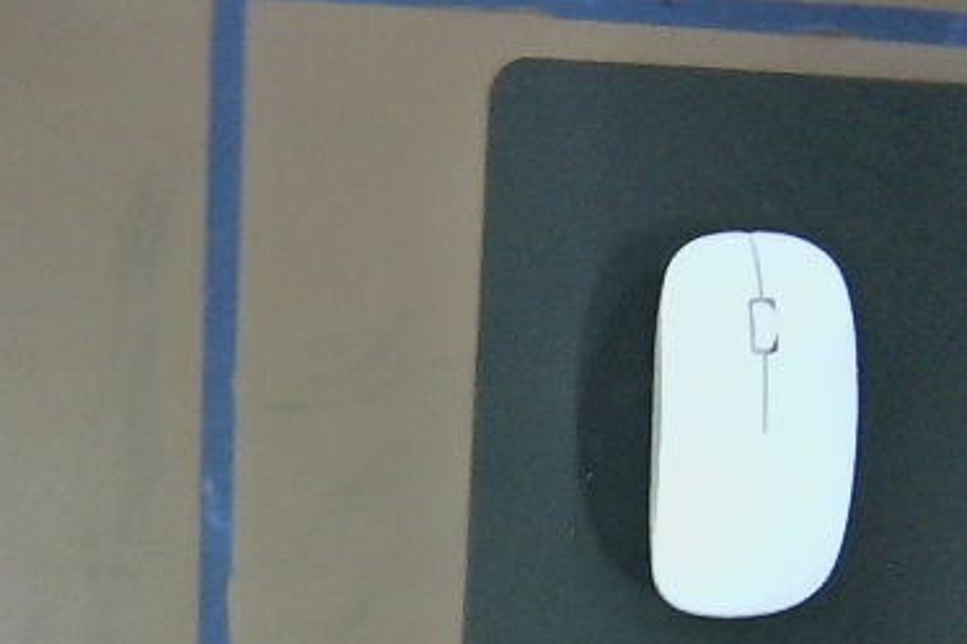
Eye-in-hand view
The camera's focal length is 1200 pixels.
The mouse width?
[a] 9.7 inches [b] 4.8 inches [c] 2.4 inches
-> [c]
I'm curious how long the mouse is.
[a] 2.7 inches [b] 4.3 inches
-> [b]
